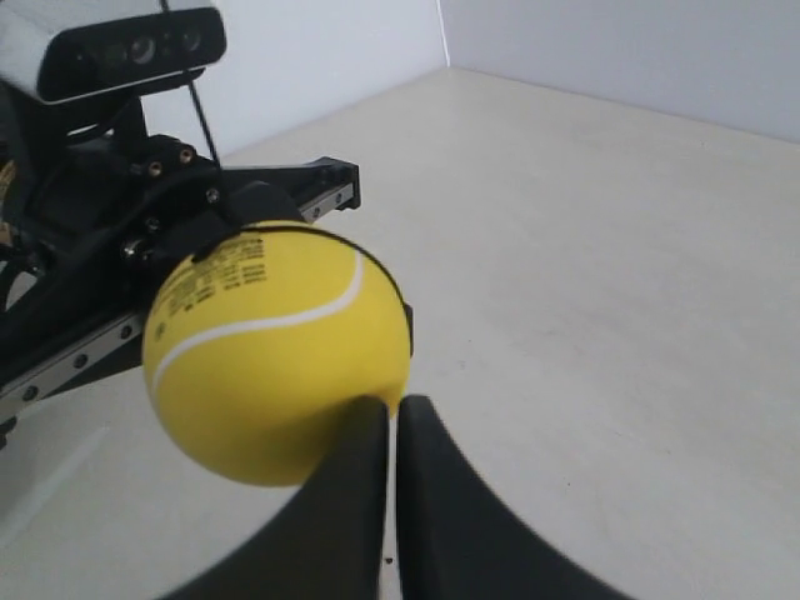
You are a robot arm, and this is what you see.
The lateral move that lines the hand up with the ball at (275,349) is 0.9 inches left.
